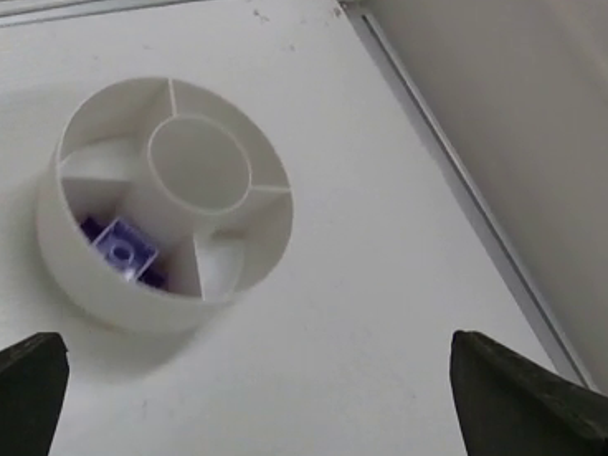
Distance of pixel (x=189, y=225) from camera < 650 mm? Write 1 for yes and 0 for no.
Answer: 1
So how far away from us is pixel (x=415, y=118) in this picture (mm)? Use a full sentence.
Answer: From where the picture was taken, pixel (x=415, y=118) is about 689 mm away.
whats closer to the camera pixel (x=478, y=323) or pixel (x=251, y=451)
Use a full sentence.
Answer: Between pixel (x=478, y=323) and pixel (x=251, y=451), the one more in the foreground is pixel (x=251, y=451).
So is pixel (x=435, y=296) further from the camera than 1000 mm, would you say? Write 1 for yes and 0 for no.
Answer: 0
